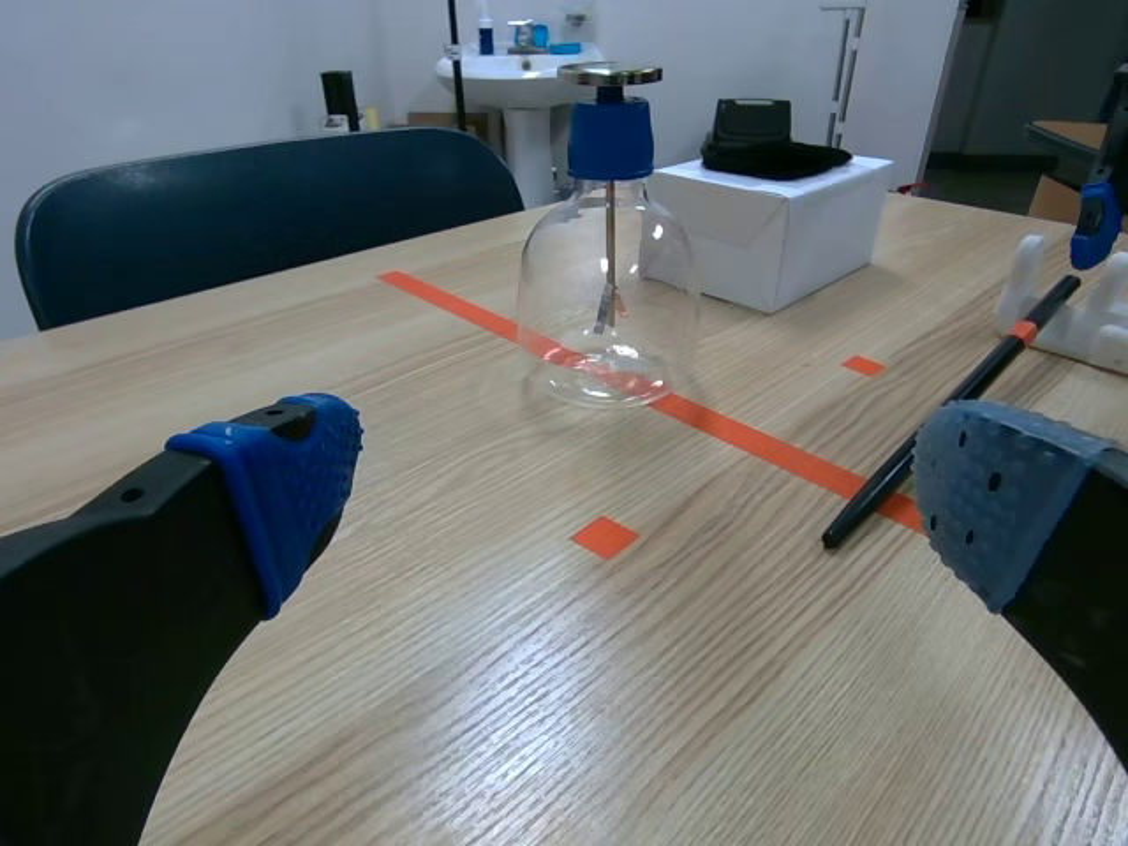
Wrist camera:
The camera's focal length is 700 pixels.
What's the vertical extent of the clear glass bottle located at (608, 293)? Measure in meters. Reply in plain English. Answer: It's 0.136 m tall.
